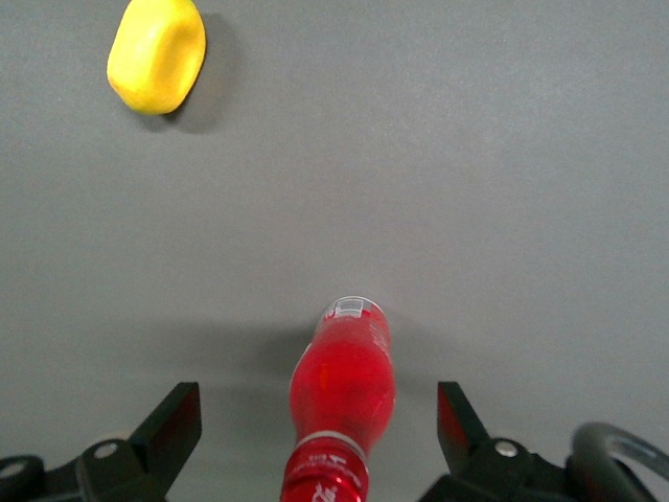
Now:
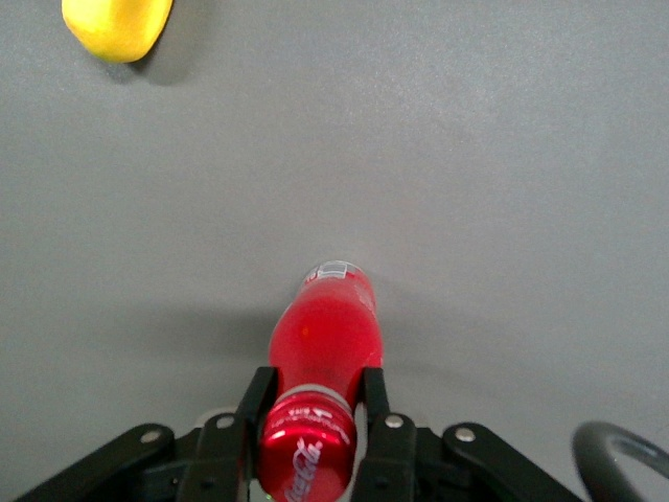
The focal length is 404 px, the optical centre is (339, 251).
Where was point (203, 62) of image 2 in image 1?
[230, 112]
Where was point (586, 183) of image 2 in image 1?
[590, 223]
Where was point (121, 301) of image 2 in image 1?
[149, 333]
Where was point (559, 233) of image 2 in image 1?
[565, 270]
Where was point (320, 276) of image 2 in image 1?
[338, 314]
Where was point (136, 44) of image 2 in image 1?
[171, 98]
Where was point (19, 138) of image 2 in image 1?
[59, 181]
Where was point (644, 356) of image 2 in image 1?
[650, 387]
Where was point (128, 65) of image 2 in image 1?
[161, 116]
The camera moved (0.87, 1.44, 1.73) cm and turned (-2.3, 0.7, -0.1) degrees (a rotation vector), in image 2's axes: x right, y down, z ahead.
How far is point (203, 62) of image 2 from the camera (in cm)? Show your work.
In image 1: (230, 112)
Lens distortion: small
With the camera's turn undone = (230, 112) rotated by (2.3, -0.7, 0.1) degrees = (223, 93)
Parallax in y = 93 - 62 = 31 px
Pixels from centre = 93 - 251 = -158 px
Depth = (focal length · move down - pixels from centre · move ahead) / parallax = (404 · 1.44 - (-158) · 1.73) / 31 = (581.76 - (-273.34)) / 31 = 855.1 / 31 = 27.6 cm
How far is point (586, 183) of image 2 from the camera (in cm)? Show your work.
In image 1: (590, 223)
Lens distortion: small
With the camera's turn undone = (590, 223) rotated by (2.3, -0.7, 0.1) degrees = (584, 207)
Parallax in y = 207 - 183 = 24 px
Pixels from centre = 207 - 251 = -44 px
Depth = (focal length · move down - pixels from centre · move ahead) / parallax = (404 · 1.44 - (-44) · 1.73) / 24 = (581.76 - (-76.12)) / 24 = 657.88 / 24 = 27.4 cm
